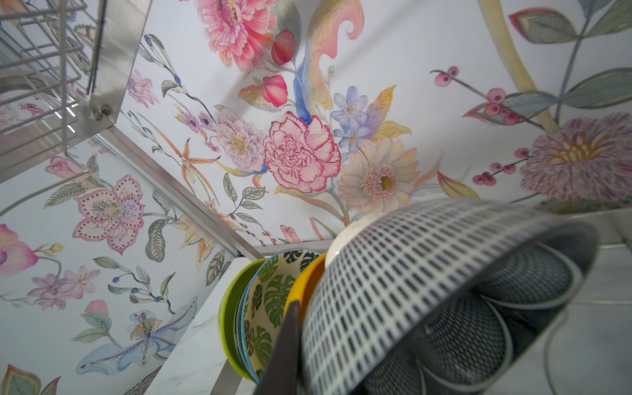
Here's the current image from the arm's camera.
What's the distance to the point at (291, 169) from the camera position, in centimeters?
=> Roughly 38.0 cm from the viewpoint.
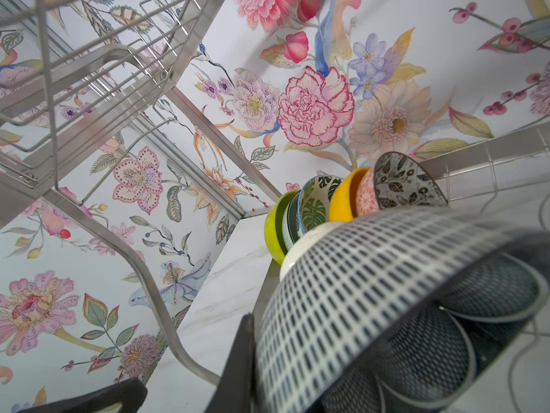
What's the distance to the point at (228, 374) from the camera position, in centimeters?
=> Roughly 6.5 cm from the viewpoint.
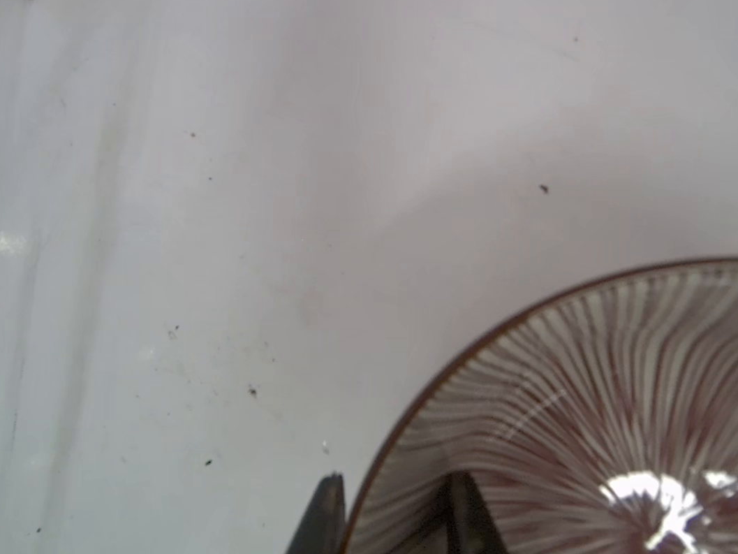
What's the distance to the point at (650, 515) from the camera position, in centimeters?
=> Roughly 9.4 cm from the viewpoint.
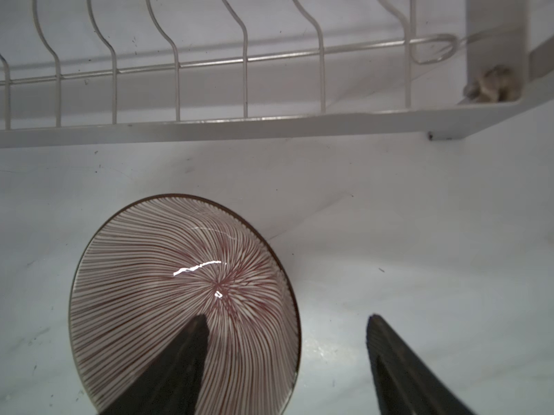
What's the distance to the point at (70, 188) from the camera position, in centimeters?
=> Roughly 18.9 cm from the viewpoint.
